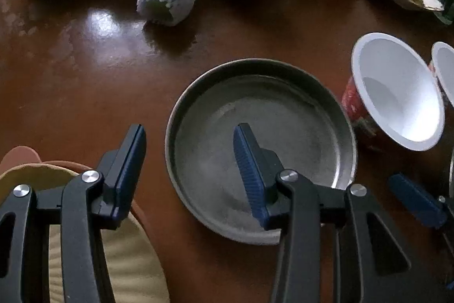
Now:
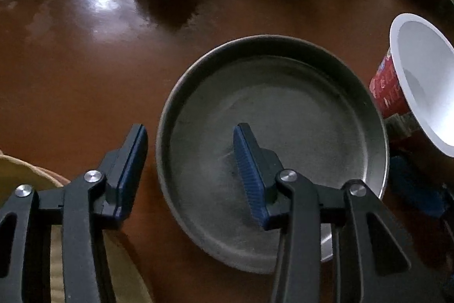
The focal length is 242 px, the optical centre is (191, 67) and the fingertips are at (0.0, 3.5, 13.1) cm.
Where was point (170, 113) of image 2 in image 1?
[174, 120]
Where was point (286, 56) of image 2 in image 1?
[268, 75]
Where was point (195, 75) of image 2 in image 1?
[194, 91]
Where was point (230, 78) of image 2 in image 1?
[223, 93]
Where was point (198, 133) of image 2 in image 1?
[196, 137]
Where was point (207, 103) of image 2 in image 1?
[204, 113]
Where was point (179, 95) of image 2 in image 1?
[181, 107]
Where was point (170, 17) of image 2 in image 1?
[172, 45]
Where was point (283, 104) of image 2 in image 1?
[265, 113]
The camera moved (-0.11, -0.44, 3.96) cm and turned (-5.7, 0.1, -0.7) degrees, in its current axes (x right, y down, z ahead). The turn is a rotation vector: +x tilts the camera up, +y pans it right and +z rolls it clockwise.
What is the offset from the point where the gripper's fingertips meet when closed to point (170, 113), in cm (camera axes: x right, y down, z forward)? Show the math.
In image 1: (174, 120)
Lens distortion: small
Corrected for the turn = (174, 120) rotated by (5.7, -0.1, 0.7) degrees = (173, 95)
Disparity in y = 95 − 113 = -18 px
Pixels from centre = 95 − 67 = 28 px
Depth = (focal length × move down − pixels from centre × move ahead) / disparity = (242 × (-0.44) − 28 × 3.96) / (-18) = (-106.48 − 110.88) / (-18) = -217.36 / (-18) = 12.1 cm
Right of the camera = (x − centre x) × depth / focal length = (170 − 191) × 12.1 / 242 = -1.1 cm
Down from the camera = (y − centre y) × depth / focal length = (113 − 67) × 12.1 / 242 = 2.3 cm
From the fingertips = (right, down, depth) − fingertips = (-1.1, 2.3, 12.1) − (0.0, 3.5, 13.1) = (-1.1, -1.2, -1.0) cm
Would closing now pinch that exact spot? maybe
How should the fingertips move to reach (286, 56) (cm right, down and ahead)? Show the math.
In image 1: (268, 75)
Lens distortion: too large to triangulate
Estimated depth ≈ 15.3 cm
Right of the camera ≈ 6.4 cm
Down from the camera ≈ -0.7 cm
From the fingertips = (right, down, depth) − fingertips = (6.4, -0.7, 15.3) − (0.0, 3.5, 13.1) = (6.4, -4.2, 2.2) cm
Would closing now pinch that exact spot? no
